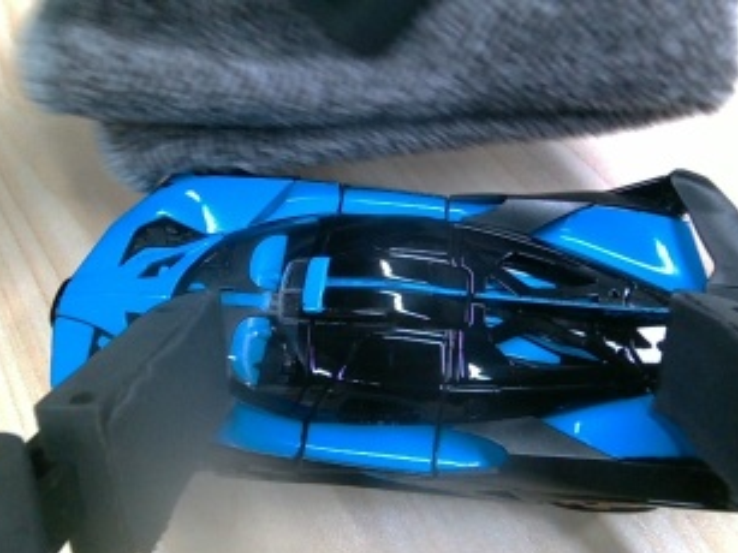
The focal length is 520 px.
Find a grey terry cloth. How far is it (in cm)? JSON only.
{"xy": [217, 87], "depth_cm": 11.2}
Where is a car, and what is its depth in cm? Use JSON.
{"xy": [448, 320], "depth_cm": 9.4}
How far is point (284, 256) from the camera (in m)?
0.11
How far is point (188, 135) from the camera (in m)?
0.12
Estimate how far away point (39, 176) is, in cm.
15.3
